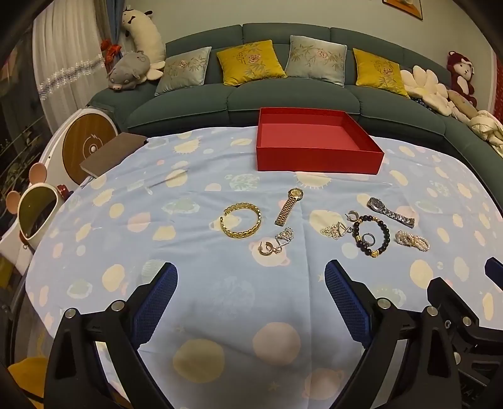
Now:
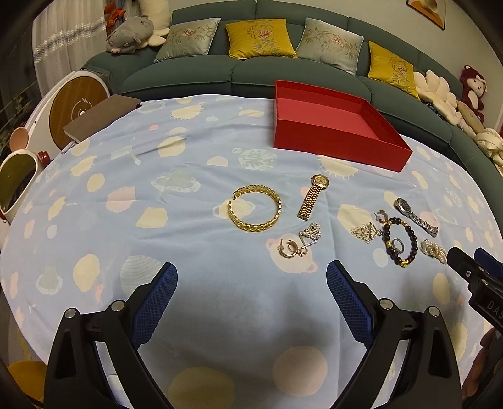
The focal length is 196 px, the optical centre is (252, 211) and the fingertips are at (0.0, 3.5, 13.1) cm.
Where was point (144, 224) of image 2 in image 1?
[158, 238]
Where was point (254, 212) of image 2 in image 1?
[241, 223]
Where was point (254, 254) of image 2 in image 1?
[240, 254]
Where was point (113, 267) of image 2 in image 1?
[136, 270]
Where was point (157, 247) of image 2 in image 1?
[168, 252]
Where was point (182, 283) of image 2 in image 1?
[184, 279]
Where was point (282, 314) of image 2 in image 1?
[261, 297]
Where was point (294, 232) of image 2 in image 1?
[271, 235]
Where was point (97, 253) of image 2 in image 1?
[122, 263]
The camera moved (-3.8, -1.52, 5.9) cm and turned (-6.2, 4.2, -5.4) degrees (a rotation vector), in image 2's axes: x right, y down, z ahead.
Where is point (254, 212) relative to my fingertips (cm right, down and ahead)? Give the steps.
Match in image 1: (241, 223)
Lens distortion: small
Corrected for the turn = (241, 223) rotated by (6.2, -4.2, 5.4) degrees = (226, 200)
Disparity in x = 226 - 254 = -28 px
Pixels from centre = 226 - 252 = -26 px
Depth = (focal length * move right - pixels from centre * move ahead) / disparity = (196 * (-3.8) - (-26) * 5.9) / (-28) = (-744.8 - (-153.4)) / (-28) = -591.4 / (-28) = 21.1 cm
Right of the camera = (x - centre x) * depth / focal length = (254 - 252) * 21.1 / 196 = 0.2 cm
Down from the camera = (y - centre y) * depth / focal length = (212 - 211) * 21.1 / 196 = 0.1 cm
From the fingertips = (right, down, depth) - fingertips = (0.2, 0.1, 21.1) - (0.0, 3.5, 13.1) = (0.2, -3.4, 8.0) cm
Between the fingers? no
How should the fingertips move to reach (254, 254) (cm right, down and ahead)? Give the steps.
Match in image 1: (240, 254)
Lens distortion: small
Corrected for the turn = (240, 254) rotated by (6.2, -4.2, 5.4) degrees = (223, 230)
Disparity in x = 223 - 254 = -31 px
Pixels from centre = 223 - 252 = -29 px
Depth = (focal length * move right - pixels from centre * move ahead) / disparity = (196 * (-3.8) - (-29) * 5.9) / (-31) = (-744.8 - (-171.1)) / (-31) = -573.7 / (-31) = 18.5 cm
Right of the camera = (x - centre x) * depth / focal length = (254 - 252) * 18.5 / 196 = 0.2 cm
Down from the camera = (y - centre y) * depth / focal length = (254 - 211) * 18.5 / 196 = 4.1 cm
From the fingertips = (right, down, depth) - fingertips = (0.2, 4.1, 18.5) - (0.0, 3.5, 13.1) = (0.2, 0.6, 5.4) cm
Between the fingers? no
